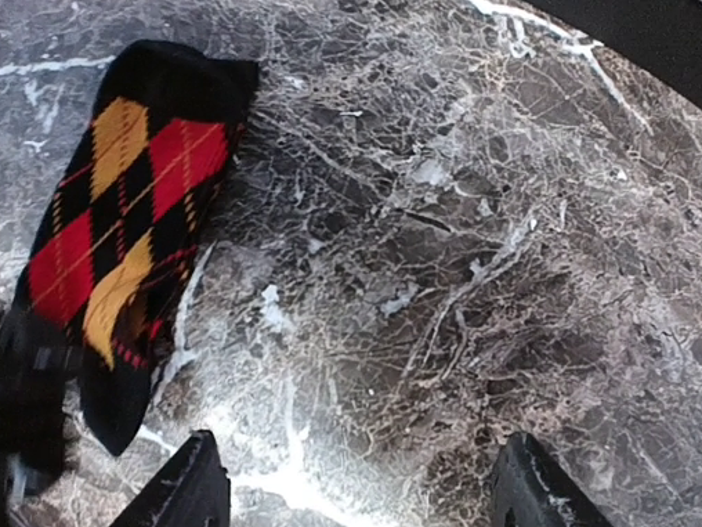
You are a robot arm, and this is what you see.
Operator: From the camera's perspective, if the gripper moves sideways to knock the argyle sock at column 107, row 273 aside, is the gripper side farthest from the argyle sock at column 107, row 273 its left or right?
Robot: right
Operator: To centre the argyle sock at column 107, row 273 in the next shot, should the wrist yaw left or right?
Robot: left
